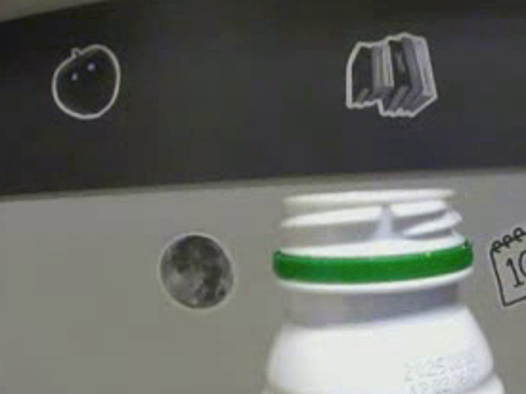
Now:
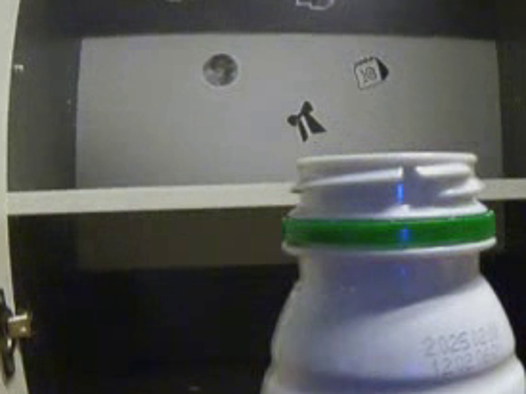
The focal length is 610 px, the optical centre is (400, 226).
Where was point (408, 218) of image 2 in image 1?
moved
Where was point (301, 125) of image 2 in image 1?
hidden
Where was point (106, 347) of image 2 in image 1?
out of view
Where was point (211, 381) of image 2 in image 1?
out of view
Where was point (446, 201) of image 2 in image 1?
moved
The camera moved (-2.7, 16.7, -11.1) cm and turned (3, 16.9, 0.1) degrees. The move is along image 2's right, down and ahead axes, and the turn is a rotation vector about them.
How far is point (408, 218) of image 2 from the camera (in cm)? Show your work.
In image 1: it moved, so can't triangulate
Depth ≈ 10.3 cm
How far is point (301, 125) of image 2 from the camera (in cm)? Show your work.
In image 1: hidden, so can't triangulate
Depth ≈ 66.8 cm
